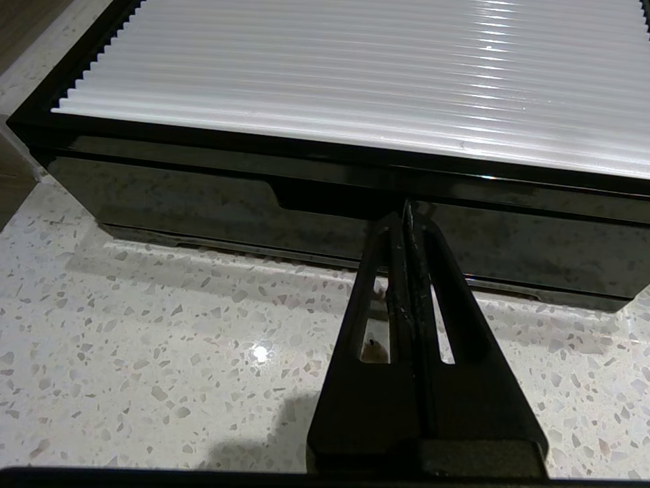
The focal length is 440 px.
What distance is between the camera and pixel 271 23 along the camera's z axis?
6.56 inches

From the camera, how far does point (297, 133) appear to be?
0.133 meters

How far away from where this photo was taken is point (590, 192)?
11.2 centimetres

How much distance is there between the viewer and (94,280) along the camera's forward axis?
7.59 inches

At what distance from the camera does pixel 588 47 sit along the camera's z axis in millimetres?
146

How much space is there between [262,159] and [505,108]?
3.00 inches

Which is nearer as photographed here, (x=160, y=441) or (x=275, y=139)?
(x=275, y=139)

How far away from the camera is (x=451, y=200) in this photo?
0.127 meters

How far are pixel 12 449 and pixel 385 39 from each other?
0.192 meters

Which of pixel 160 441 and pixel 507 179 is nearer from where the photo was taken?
pixel 507 179

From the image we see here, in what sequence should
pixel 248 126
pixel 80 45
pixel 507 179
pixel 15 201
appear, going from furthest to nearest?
pixel 15 201 → pixel 80 45 → pixel 248 126 → pixel 507 179

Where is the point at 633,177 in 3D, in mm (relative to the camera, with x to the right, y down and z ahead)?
(85, -18, 112)

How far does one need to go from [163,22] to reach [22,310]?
0.420 feet

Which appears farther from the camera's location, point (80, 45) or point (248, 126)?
point (80, 45)

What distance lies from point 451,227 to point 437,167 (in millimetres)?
25

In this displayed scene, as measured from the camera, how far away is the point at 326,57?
0.152 m

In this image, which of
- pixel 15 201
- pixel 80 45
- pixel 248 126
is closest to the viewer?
pixel 248 126

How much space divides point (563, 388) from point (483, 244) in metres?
0.061

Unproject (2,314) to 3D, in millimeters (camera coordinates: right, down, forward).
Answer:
(-129, 28, 189)

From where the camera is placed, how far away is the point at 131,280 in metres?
0.191

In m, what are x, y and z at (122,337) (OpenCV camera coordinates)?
(-0.078, 0.036, 0.177)

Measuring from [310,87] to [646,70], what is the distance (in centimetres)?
11.3

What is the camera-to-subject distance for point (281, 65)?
15.2 centimetres
